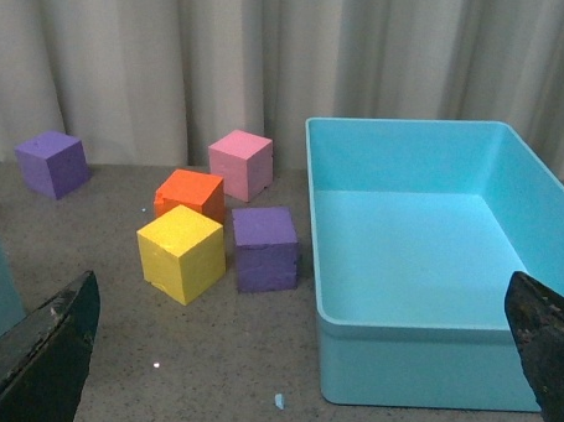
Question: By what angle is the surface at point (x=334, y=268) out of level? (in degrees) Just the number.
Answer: 0

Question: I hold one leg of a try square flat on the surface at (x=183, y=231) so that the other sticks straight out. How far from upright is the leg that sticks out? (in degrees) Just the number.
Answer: 1

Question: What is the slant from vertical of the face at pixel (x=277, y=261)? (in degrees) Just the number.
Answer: 1

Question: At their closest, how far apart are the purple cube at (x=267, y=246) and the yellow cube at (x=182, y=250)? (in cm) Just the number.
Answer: 1.0

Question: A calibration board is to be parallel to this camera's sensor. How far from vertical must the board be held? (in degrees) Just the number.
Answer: 34

